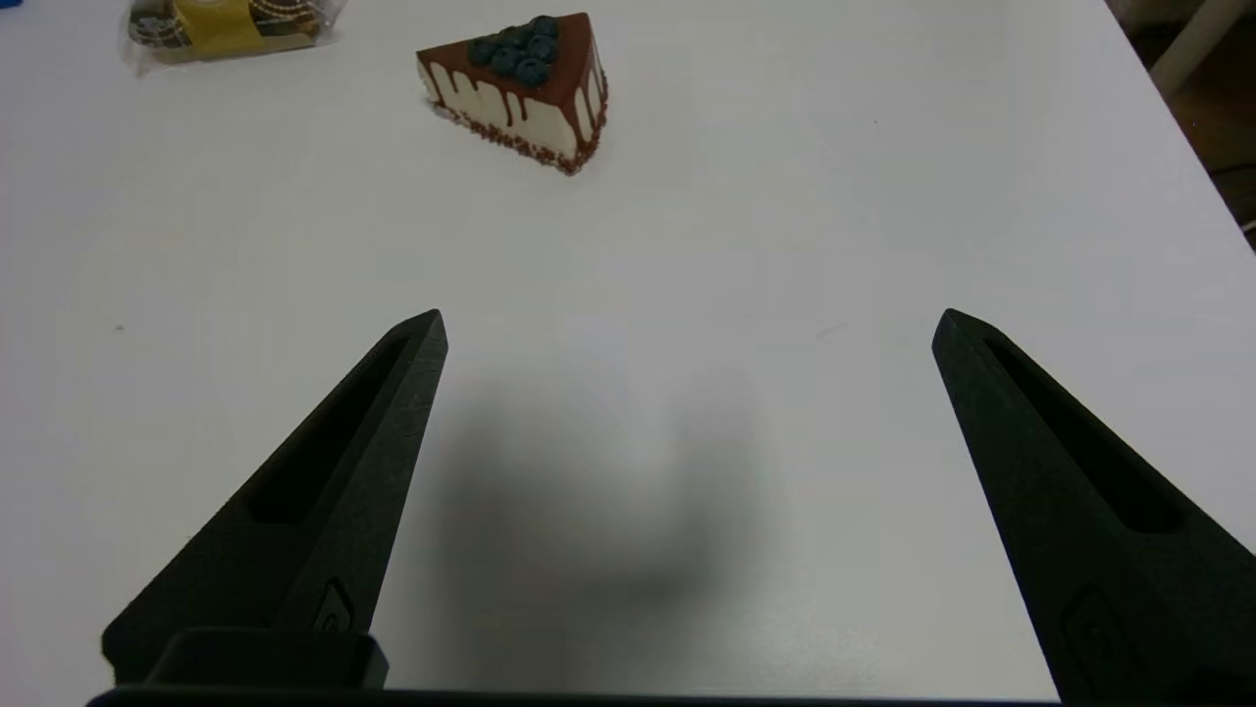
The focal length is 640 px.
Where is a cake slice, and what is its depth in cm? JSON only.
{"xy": [520, 89], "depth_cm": 30.1}
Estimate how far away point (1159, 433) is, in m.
0.256
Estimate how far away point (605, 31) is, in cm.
38.5
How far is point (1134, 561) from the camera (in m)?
0.072
